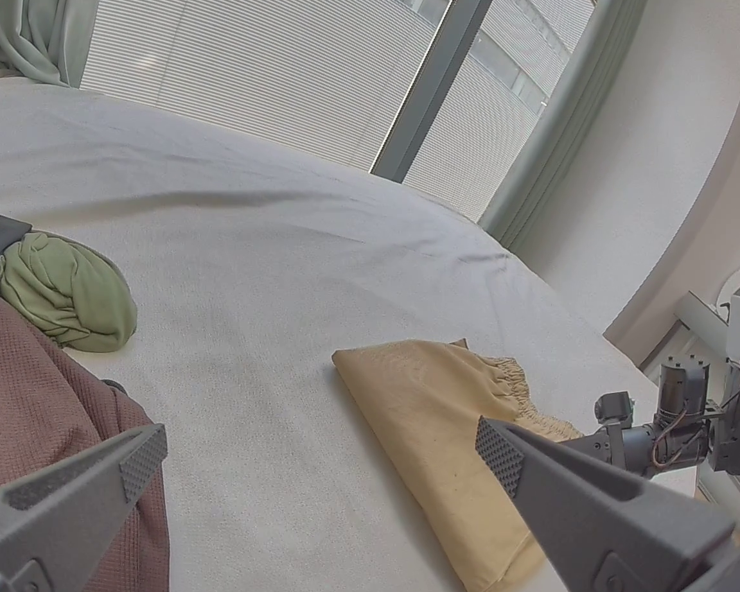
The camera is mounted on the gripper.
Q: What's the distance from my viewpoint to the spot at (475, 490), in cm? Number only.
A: 24.8
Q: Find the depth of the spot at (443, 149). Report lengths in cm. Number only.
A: 151.5
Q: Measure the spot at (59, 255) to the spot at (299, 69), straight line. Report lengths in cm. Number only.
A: 117.7
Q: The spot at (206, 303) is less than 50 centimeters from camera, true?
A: yes
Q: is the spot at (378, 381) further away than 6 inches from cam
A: yes
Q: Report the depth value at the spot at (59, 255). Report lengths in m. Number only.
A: 0.195
